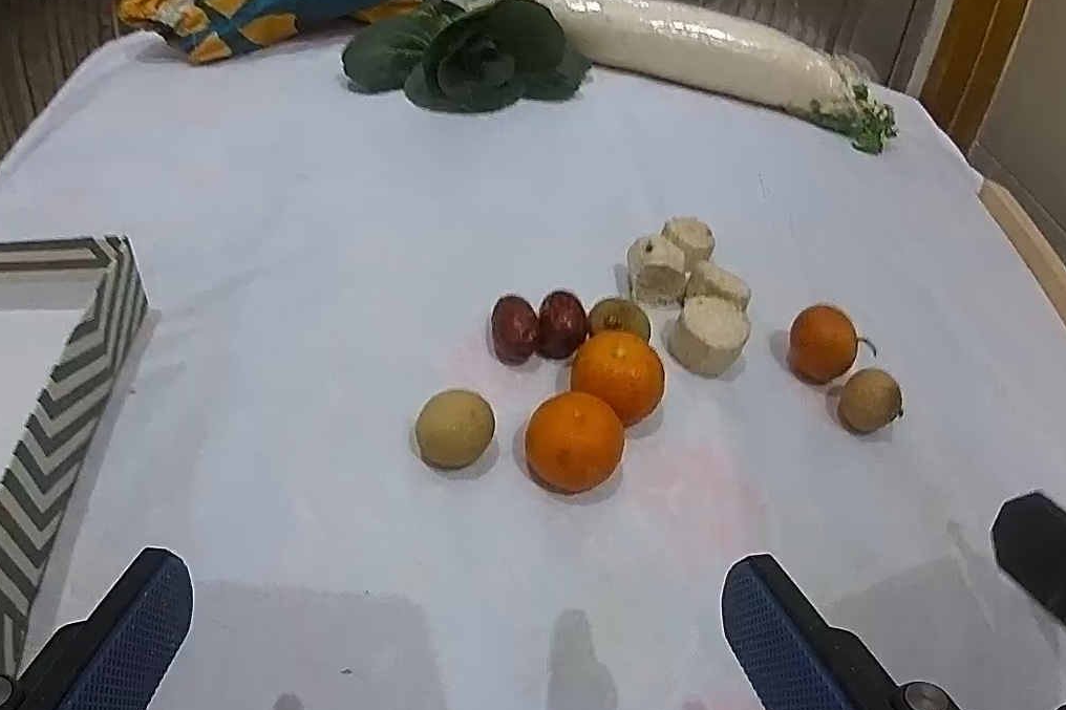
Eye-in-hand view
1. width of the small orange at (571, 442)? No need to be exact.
32 millimeters
